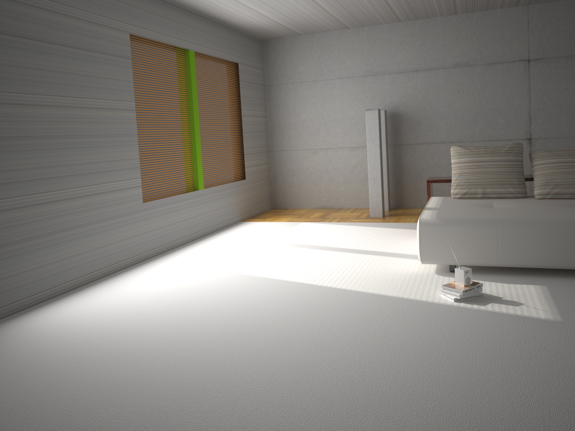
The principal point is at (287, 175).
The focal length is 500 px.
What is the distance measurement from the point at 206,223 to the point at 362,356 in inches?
175

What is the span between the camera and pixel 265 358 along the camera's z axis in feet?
9.88

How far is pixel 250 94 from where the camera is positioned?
8.63 metres

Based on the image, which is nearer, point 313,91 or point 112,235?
point 112,235

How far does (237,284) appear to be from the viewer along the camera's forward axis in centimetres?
460

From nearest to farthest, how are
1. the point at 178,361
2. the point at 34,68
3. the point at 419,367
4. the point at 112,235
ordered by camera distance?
the point at 419,367 → the point at 178,361 → the point at 34,68 → the point at 112,235

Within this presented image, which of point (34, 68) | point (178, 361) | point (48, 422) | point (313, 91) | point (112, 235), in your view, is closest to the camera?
point (48, 422)

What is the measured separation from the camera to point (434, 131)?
8262mm

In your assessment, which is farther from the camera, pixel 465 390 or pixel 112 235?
pixel 112 235

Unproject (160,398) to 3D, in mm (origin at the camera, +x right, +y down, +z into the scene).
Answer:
(-669, 1170, 2611)

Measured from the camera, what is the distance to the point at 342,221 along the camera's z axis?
298 inches

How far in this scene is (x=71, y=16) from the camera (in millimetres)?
4786

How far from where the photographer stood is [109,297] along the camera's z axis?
441 cm

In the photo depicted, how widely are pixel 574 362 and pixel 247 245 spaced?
4.09 meters

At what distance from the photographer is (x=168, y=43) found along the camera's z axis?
632 centimetres

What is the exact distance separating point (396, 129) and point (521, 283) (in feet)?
15.2

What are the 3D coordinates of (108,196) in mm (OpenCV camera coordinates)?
(-1879, 213, 5198)

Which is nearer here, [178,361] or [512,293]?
[178,361]

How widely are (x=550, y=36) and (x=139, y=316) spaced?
23.3 feet

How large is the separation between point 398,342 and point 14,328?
2.85 meters

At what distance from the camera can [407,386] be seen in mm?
2587

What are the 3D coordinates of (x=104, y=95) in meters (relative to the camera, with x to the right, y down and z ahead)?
(-1.91, -0.84, 5.19)

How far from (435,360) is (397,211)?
218 inches
